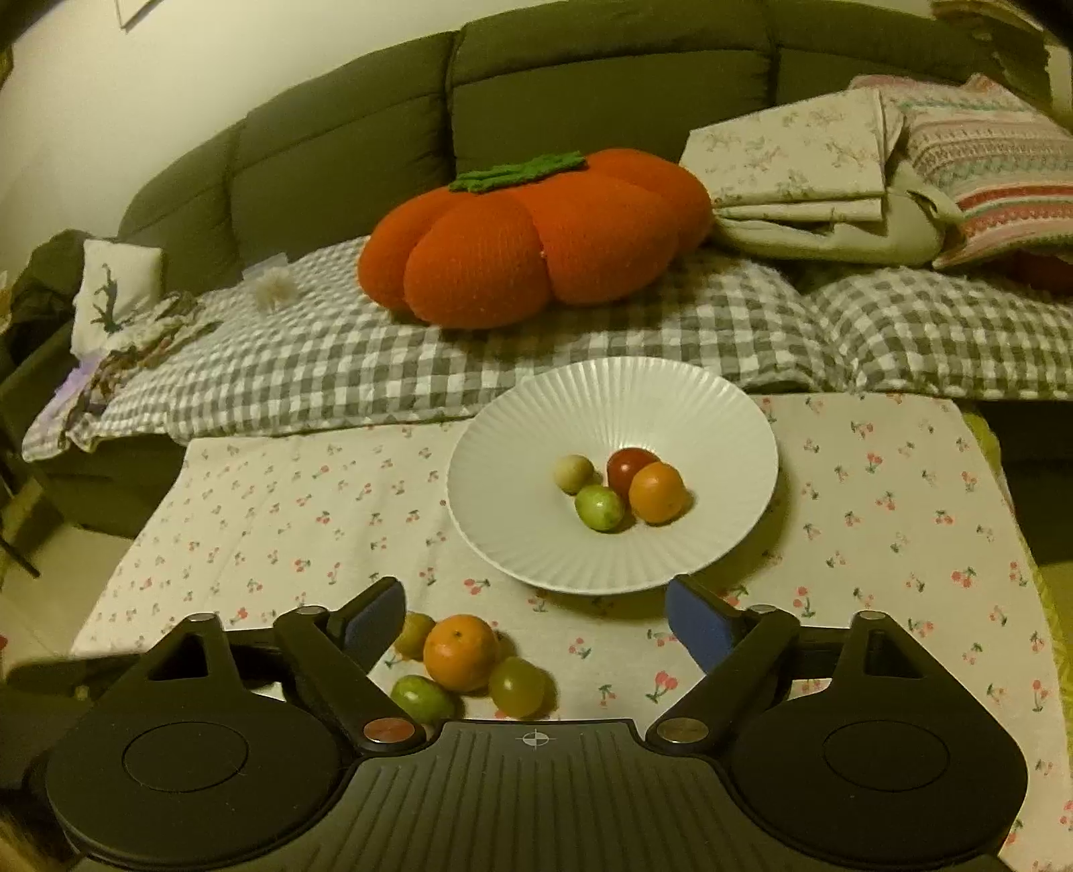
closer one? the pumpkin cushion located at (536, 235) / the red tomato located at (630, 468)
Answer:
red tomato
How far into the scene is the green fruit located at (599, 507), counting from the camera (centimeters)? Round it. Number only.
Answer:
30
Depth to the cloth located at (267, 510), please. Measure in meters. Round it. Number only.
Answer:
0.42
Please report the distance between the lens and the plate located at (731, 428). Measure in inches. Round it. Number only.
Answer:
13
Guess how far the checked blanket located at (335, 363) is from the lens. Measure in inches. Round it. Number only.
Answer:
19
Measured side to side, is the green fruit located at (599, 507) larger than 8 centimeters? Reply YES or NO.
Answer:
NO
